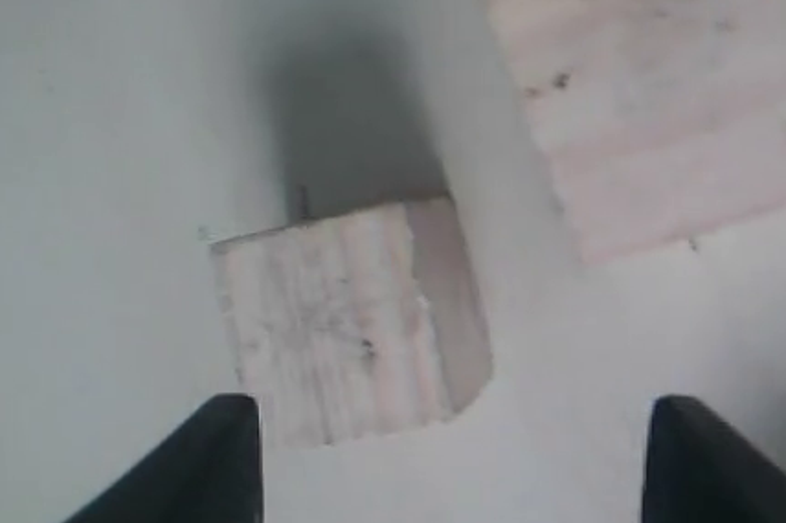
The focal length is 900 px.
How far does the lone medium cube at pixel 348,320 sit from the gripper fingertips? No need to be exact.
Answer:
Around 9 centimetres to the lone medium cube at pixel 348,320.
